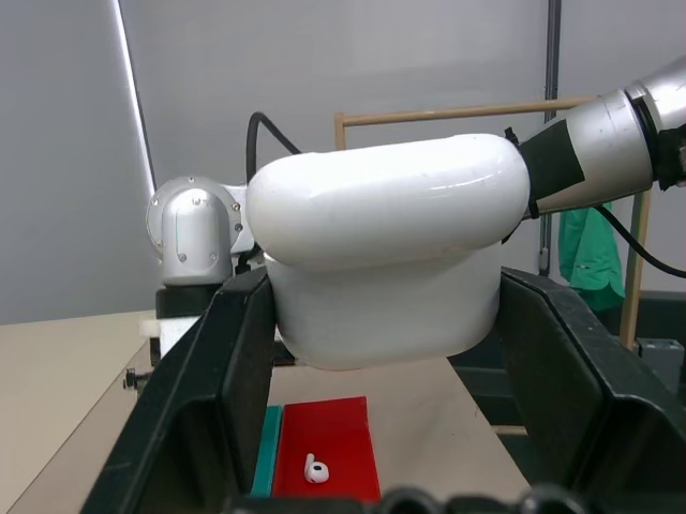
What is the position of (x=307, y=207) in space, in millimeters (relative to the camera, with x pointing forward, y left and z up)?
(72, 6, 9)

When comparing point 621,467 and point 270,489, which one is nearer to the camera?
point 621,467

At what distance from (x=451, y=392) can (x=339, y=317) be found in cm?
34.3

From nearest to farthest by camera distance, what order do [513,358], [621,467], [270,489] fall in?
1. [621,467]
2. [513,358]
3. [270,489]

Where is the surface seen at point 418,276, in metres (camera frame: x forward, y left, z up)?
(0.088, -0.016, -0.004)

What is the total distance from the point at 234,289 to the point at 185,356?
0.068ft

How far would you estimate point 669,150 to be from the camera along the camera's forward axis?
24.0 cm

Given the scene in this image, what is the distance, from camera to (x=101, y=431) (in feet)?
1.293

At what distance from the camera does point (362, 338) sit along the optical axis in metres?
0.092

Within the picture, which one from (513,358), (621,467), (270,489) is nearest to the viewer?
(621,467)

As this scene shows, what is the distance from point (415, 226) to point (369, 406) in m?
0.345

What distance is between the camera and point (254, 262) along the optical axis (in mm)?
307

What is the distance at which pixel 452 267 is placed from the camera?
0.286ft

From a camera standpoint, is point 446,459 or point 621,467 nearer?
point 621,467

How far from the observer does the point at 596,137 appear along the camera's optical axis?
0.256m

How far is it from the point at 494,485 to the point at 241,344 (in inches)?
11.33

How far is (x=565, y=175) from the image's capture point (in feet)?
0.881

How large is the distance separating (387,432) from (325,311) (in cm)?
29.6

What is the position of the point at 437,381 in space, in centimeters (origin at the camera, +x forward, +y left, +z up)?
(41.7, -9.3, -12.3)

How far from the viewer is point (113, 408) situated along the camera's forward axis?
1.411 ft

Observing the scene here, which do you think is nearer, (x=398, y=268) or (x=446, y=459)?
(x=398, y=268)

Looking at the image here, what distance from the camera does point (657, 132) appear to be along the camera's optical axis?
240 mm

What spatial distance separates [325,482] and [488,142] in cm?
29.3
